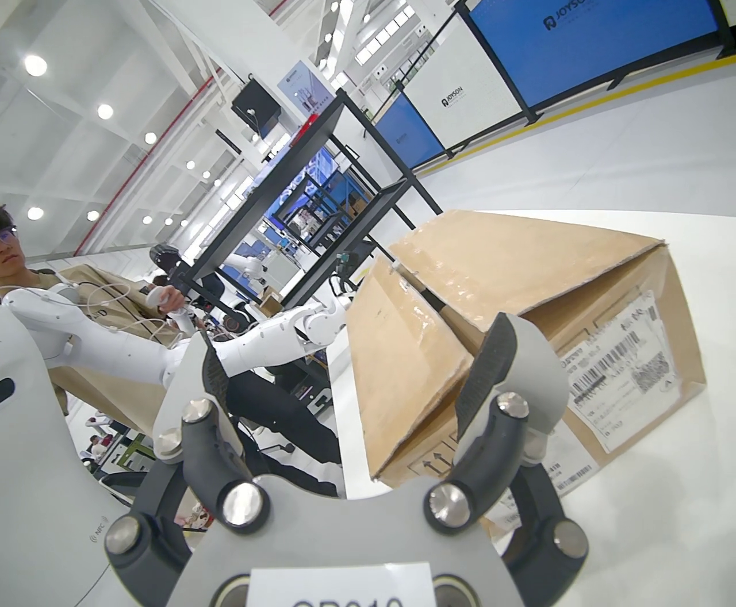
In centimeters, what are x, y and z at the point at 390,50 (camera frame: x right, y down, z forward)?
(55.9, -453.8, 453.4)

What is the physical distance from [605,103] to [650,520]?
2671mm

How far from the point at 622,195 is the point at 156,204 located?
6.42 metres

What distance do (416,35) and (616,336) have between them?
6.34 metres

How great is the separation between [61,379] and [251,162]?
17.186 feet

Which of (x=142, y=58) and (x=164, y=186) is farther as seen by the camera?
(x=164, y=186)

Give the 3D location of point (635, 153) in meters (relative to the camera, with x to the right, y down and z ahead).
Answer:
(1.404, -0.791, 1.259)

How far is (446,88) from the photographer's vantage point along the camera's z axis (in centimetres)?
279.7

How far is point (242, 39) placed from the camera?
9.536ft

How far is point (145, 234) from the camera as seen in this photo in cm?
509.0

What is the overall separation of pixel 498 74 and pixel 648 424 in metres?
3.20

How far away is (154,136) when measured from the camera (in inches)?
180.17

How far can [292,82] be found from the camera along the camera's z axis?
10.436ft

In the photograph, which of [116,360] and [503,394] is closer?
[503,394]

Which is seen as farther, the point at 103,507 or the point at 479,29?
the point at 479,29

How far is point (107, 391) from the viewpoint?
0.71 m

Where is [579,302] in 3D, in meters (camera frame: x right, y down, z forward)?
(0.140, -0.003, 0.170)

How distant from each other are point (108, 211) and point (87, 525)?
245.35 inches

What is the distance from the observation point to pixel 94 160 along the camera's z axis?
4005 mm

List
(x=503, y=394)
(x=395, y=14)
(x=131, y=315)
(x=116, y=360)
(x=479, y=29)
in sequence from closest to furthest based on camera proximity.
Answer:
(x=503, y=394) → (x=116, y=360) → (x=131, y=315) → (x=479, y=29) → (x=395, y=14)

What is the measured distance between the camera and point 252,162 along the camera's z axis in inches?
193.82

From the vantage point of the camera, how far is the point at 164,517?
71 millimetres

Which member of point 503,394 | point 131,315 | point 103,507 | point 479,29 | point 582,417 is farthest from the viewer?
point 479,29
